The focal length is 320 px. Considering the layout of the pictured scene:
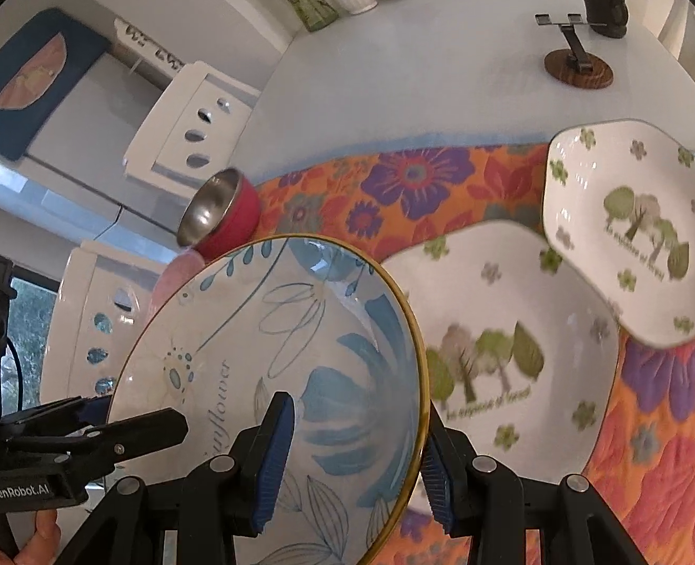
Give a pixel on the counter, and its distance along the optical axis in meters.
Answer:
(421, 62), 0.390 meters

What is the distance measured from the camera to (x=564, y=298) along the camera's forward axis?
18.3 centimetres

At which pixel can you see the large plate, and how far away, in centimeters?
[515, 335], 21.0 centimeters

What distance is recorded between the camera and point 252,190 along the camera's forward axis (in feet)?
1.22

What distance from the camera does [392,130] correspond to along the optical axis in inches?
14.22

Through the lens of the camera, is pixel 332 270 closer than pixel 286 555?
No

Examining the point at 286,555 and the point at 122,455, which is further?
the point at 122,455

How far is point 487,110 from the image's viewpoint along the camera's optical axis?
0.969 feet

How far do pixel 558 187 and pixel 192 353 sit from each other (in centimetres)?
27.9

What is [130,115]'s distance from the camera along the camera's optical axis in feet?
2.65

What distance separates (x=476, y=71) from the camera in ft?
1.07

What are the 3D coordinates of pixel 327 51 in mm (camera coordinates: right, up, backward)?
(-39, 487, -553)

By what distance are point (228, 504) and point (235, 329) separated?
119 mm

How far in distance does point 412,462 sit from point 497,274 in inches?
6.92

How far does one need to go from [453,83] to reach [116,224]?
38.66 inches

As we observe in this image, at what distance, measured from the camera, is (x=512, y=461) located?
0.567ft

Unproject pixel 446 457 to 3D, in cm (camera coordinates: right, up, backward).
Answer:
(2.7, -4.7, -7.6)

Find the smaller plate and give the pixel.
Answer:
[646,230]

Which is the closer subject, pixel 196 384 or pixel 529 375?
pixel 196 384

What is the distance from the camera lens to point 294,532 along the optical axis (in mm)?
109
